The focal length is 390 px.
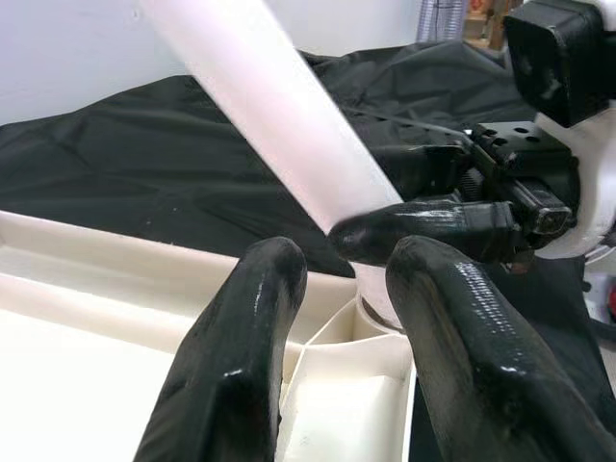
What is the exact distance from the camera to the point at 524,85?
15.9 centimetres

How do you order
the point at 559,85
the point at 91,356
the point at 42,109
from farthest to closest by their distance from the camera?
the point at 42,109
the point at 91,356
the point at 559,85

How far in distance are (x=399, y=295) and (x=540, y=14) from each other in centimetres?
12.7

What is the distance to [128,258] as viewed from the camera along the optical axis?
0.240 metres

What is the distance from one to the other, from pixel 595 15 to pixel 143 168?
1.146 feet

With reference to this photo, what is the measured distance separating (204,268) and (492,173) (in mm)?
165

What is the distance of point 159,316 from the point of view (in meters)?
0.217

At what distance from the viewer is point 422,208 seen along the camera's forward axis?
0.533ft

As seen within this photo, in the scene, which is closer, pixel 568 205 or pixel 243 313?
pixel 243 313

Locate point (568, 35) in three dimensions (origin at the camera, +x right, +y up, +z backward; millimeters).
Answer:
(89, 68, -135)

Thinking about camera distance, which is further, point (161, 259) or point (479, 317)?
point (161, 259)

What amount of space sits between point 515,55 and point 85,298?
0.248 metres

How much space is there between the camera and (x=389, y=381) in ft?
0.623

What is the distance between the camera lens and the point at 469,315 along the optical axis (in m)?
0.062

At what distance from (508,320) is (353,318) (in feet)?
0.488

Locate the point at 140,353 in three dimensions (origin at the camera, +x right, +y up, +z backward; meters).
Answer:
(-0.096, -0.069, -0.215)

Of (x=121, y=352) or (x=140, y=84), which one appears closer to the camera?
(x=121, y=352)

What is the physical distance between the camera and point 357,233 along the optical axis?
0.166m

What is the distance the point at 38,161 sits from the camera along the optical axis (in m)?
0.367

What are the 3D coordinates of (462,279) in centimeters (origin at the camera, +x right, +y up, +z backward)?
(2.7, -0.9, -6.9)

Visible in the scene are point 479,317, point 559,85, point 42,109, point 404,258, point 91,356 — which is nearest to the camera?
point 479,317

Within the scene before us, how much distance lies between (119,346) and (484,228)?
0.200m

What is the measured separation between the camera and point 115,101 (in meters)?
0.481
